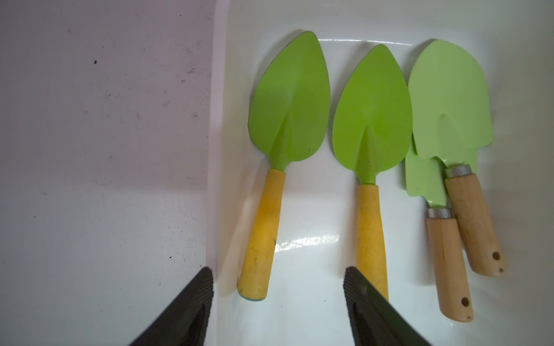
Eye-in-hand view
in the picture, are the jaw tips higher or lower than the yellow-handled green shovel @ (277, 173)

lower

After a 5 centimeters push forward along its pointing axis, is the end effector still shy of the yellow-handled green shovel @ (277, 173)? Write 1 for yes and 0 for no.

1

